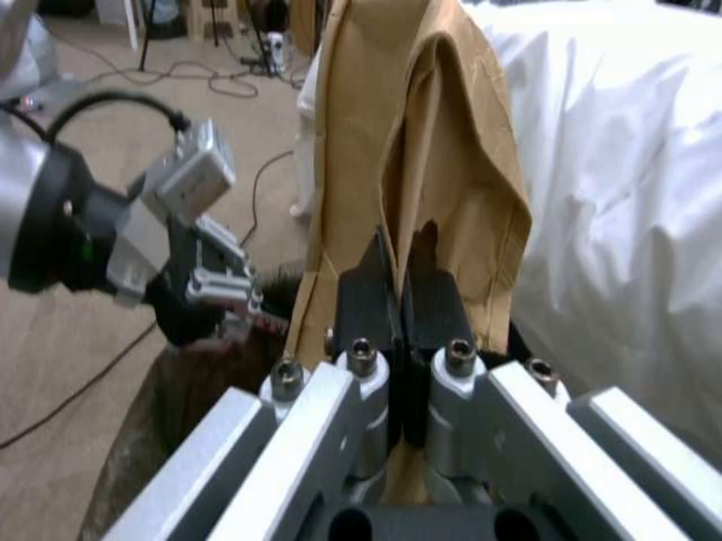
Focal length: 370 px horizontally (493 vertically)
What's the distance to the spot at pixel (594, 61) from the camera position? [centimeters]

Depth: 28.4 cm.

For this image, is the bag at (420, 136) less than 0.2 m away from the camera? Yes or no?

yes

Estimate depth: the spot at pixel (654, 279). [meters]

Estimated at 0.211 m.

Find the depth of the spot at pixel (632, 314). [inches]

Approximately 8.6 in.

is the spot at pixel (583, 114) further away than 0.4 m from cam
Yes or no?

no

